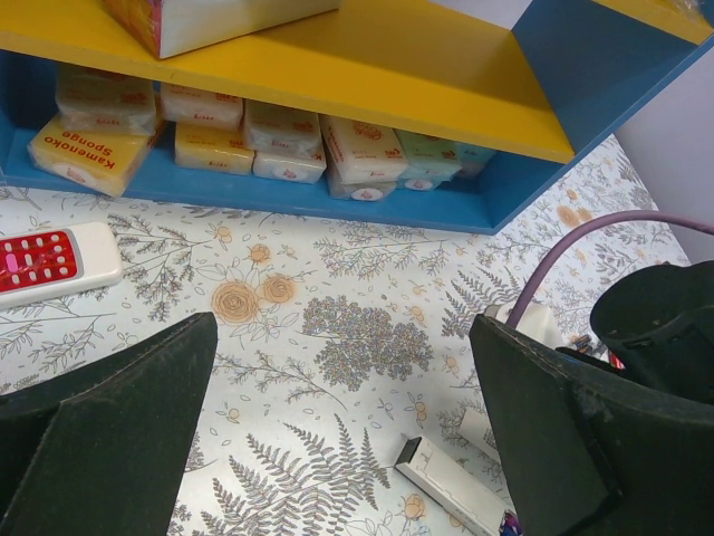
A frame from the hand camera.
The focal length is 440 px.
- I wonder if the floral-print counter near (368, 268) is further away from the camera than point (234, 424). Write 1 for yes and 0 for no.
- 1
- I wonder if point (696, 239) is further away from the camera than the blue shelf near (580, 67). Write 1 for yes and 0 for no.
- 1
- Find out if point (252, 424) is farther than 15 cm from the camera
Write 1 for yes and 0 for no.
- 1
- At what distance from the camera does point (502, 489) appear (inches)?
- 15.0 in
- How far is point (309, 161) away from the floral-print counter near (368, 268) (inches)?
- 4.8 in
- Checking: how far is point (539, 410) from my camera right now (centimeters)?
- 9.8 cm
